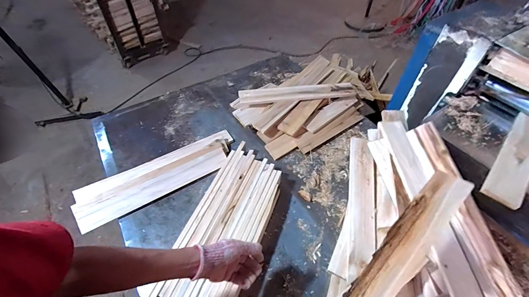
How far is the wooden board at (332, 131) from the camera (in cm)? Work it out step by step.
Edges: (298, 148), (359, 112)
Physical size: about 28.2 cm
Apparent size = sqrt((359 - 298)^2 + (148 - 112)^2) = 71 px
Focal length: about 260 px
Distance = focal length * physical size / apparent size = 260 * 28.2 / 71 = 103.3 cm
